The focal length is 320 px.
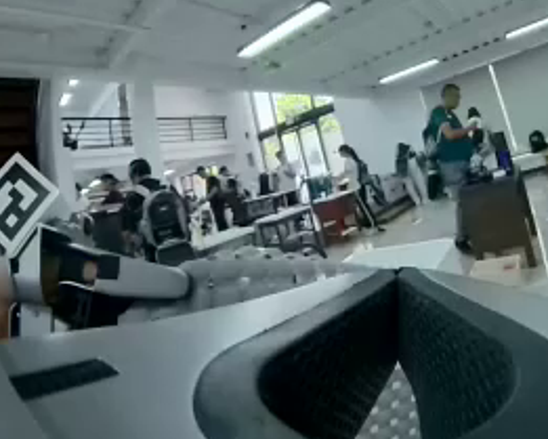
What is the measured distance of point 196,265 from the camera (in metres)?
0.324

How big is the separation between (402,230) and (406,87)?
238.8cm

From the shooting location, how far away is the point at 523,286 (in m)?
1.847

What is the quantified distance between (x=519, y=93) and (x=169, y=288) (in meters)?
5.754

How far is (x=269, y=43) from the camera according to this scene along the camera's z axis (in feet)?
9.592

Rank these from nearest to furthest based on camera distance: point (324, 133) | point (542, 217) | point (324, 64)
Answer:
point (542, 217), point (324, 64), point (324, 133)

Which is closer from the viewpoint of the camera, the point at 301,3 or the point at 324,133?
the point at 301,3

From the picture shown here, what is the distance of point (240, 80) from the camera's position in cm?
434.2

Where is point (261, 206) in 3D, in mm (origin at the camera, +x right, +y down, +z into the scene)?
(-215, -213, 5806)

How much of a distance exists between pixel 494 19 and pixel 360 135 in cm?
295.4

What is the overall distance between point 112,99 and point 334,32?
4.307 m

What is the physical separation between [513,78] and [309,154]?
3.800 metres

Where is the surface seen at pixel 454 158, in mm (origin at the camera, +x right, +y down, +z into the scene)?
(1678, -509, 2665)

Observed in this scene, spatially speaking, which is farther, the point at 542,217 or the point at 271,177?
the point at 271,177

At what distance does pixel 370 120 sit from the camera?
198.88 inches

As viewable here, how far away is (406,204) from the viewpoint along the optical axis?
18.894 ft

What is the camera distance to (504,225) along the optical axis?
2.055 meters

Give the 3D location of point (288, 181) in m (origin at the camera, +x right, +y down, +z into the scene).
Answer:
(0.237, -0.633, 5.618)

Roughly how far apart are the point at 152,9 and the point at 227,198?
3.535 m

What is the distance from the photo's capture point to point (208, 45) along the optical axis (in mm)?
3473

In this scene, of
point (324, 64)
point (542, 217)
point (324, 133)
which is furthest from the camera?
point (324, 133)

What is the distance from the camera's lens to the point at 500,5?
2.981 metres
